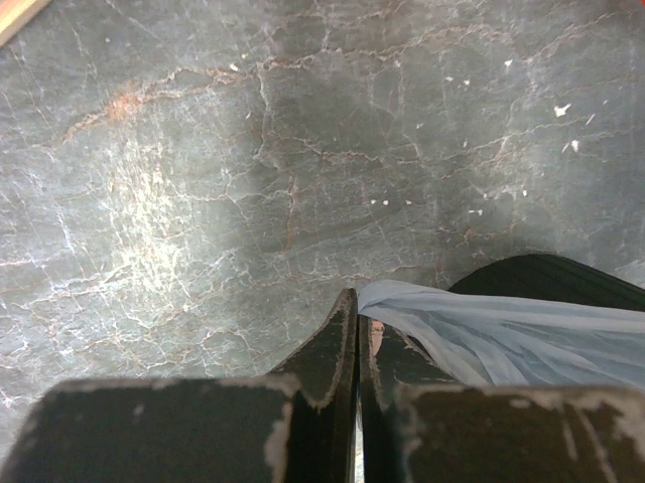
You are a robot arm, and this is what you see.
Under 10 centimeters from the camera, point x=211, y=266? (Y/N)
N
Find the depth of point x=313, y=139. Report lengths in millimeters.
222 millimeters or so.
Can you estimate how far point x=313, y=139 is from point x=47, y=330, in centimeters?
The distance is about 16.4 centimeters.
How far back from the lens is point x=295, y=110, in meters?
Maybe 0.216 meters.
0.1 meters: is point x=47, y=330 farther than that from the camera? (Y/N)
Y
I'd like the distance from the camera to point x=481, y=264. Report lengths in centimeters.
Its depth is about 26.7 centimeters.
